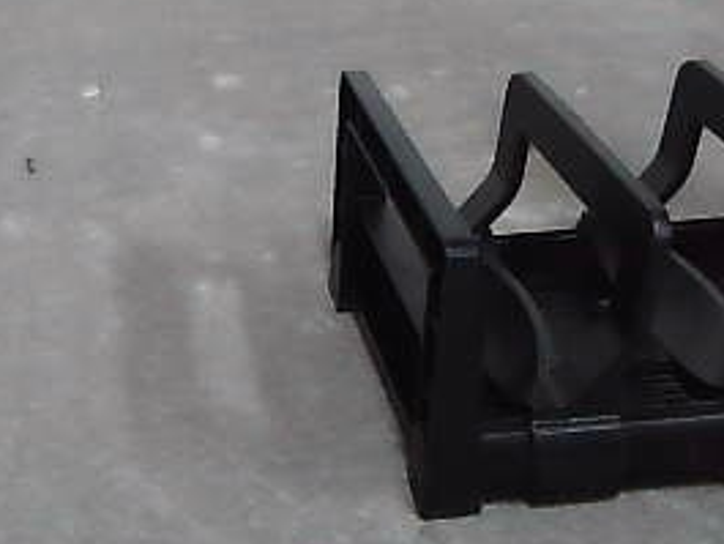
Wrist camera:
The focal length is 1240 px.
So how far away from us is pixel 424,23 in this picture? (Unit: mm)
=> 687 mm.
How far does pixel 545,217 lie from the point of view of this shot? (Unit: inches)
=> 19.1 in.
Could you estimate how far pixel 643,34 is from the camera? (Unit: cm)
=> 67.2 cm.
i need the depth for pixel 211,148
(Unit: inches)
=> 21.0 in.
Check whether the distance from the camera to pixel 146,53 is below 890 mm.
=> Yes.
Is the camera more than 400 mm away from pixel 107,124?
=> Yes.
